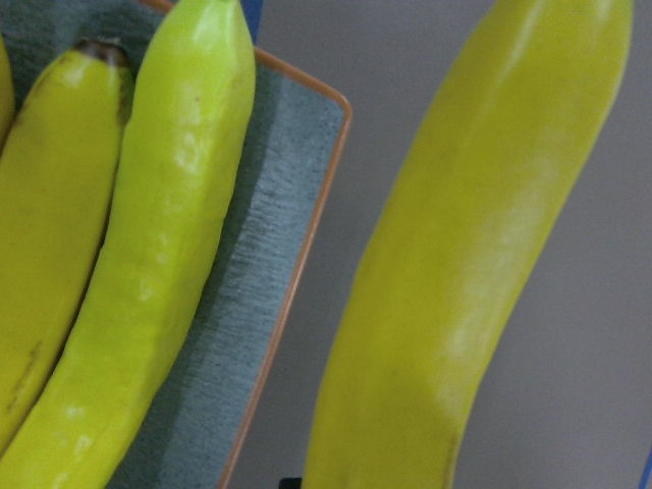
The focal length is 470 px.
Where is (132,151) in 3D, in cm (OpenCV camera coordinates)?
(-6.1, -3.0, 15.0)

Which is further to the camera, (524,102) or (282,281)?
(282,281)

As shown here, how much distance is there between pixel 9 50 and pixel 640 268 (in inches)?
16.12

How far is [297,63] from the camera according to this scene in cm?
23.5

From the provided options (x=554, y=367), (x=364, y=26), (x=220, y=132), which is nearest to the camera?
(x=220, y=132)

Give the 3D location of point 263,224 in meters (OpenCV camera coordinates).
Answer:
(-0.026, -0.009, 0.195)

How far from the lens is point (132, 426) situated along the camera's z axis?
0.172 metres

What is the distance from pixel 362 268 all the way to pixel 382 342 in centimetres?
1.9

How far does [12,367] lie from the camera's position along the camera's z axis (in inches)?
6.20

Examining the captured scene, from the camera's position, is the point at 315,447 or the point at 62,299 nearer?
the point at 315,447

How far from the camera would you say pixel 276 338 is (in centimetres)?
20.0

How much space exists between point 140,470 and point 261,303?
8.4 cm

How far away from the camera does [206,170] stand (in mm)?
155

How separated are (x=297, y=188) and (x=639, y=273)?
307mm

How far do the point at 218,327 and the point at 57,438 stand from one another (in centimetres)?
6.8

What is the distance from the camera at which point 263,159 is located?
0.618ft

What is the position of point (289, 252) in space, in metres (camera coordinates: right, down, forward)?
(-0.015, 0.002, 0.195)

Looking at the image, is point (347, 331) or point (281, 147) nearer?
point (347, 331)

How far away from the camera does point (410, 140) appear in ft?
0.875

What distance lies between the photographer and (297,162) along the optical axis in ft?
0.617

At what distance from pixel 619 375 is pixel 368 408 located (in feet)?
1.180

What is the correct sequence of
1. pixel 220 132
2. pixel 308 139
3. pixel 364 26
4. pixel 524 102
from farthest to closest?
pixel 364 26
pixel 308 139
pixel 220 132
pixel 524 102

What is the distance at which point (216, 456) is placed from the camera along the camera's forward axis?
0.659 feet
